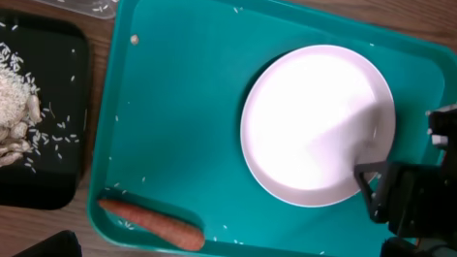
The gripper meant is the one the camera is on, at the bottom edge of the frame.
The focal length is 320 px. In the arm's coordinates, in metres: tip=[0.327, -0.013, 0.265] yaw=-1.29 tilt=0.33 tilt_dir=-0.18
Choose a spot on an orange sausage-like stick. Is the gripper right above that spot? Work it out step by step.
Orange sausage-like stick: at (184, 235)
Spot straight below the gripper: (194, 129)
Gap right in the image ≈ -0.014 m
Gap up in the image ≈ -0.117 m
Image right, in the arm's axes = (cos(yaw), sin(yaw)) = (cos(-1.29), sin(-1.29)) = (0.277, -0.961)
Image up, in the arm's axes = (-sin(yaw), cos(yaw)) = (0.961, 0.277)
Move = gap right * image right + gap up * image up = -0.014 * (0.277, -0.961) + (-0.117) * (0.961, 0.277) = (-0.116, -0.019) m
Goal = tip + move = (0.327, -0.013) + (-0.116, -0.019) = (0.211, -0.032) m
Distance to move = sqrt((-0.116)^2 + (-0.019)^2) = 0.118 m
Lined up (within 0.02 m)? 0.118 >= 0.02, so no
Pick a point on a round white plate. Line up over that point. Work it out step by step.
Round white plate: at (319, 117)
Spot straight below the gripper: (194, 129)
Gap right in the image ≈ 0.147 m
Gap up in the image ≈ 0.013 m
Image right, in the arm's axes = (cos(yaw), sin(yaw)) = (cos(-1.29), sin(-1.29)) = (0.277, -0.961)
Image up, in the arm's axes = (-sin(yaw), cos(yaw)) = (0.961, 0.277)
Move = gap right * image right + gap up * image up = 0.147 * (0.277, -0.961) + 0.013 * (0.961, 0.277) = (0.053, -0.138) m
Goal = tip + move = (0.327, -0.013) + (0.053, -0.138) = (0.380, -0.151) m
Distance to move = sqrt(0.053^2 + (-0.138)^2) = 0.148 m
Lined up before the move (within 0.02 m)? 0.148 >= 0.02, so no
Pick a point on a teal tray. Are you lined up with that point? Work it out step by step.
Teal tray: at (214, 29)
Spot straight below the gripper: (194, 129)
Gap right in the image ≈ 0.021 m
Gap up in the image ≈ 0.109 m
Image right, in the arm's axes = (cos(yaw), sin(yaw)) = (cos(-1.29), sin(-1.29)) = (0.277, -0.961)
Image up, in the arm's axes = (-sin(yaw), cos(yaw)) = (0.961, 0.277)
Move = gap right * image right + gap up * image up = 0.021 * (0.277, -0.961) + 0.109 * (0.961, 0.277) = (0.111, 0.010) m
Goal = tip + move = (0.327, -0.013) + (0.111, 0.010) = (0.438, -0.003) m
Distance to move = sqrt(0.111^2 + 0.010^2) = 0.111 m
Lined up (within 0.02 m)? 0.111 >= 0.02, so no
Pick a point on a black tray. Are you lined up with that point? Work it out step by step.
Black tray: at (48, 43)
Spot straight below the gripper: (194, 129)
Gap right in the image ≈ -0.150 m
Gap up in the image ≈ 0.091 m
Image right, in the arm's axes = (cos(yaw), sin(yaw)) = (cos(-1.29), sin(-1.29)) = (0.277, -0.961)
Image up, in the arm's axes = (-sin(yaw), cos(yaw)) = (0.961, 0.277)
Move = gap right * image right + gap up * image up = -0.150 * (0.277, -0.961) + 0.091 * (0.961, 0.277) = (0.046, 0.169) m
Goal = tip + move = (0.327, -0.013) + (0.046, 0.169) = (0.373, 0.156) m
Distance to move = sqrt(0.046^2 + 0.169^2) = 0.175 m
Lined up (within 0.02 m)? 0.175 >= 0.02, so no
